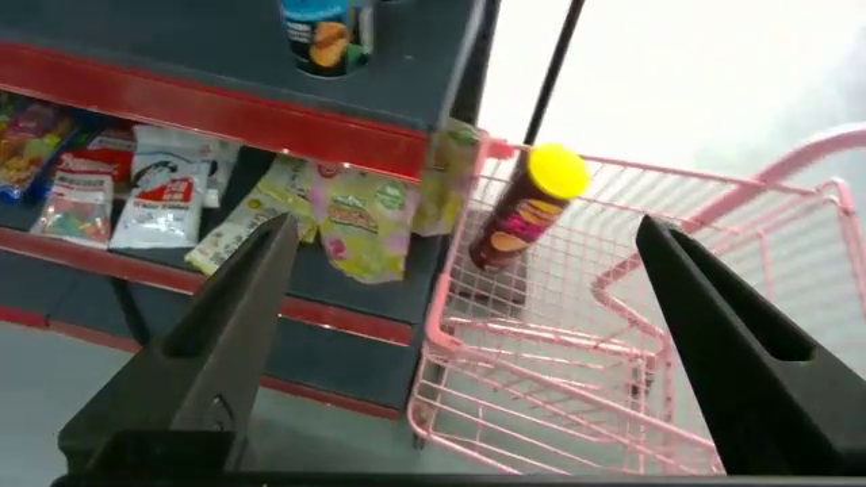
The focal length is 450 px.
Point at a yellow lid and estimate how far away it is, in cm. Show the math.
Pixel: (558, 169)
Endpoints: (530, 153), (585, 189)
Size in the image = sqrt((585 - 530)^2 + (189 - 153)^2) = 66 px
Real size ≈ 6.8 cm
Distance from the camera = focal length * real size / size in the image = 450 * 6.8 / 66 = 46.4 cm
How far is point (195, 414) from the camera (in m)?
0.068
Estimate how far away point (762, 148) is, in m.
1.735
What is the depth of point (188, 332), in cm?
8.0
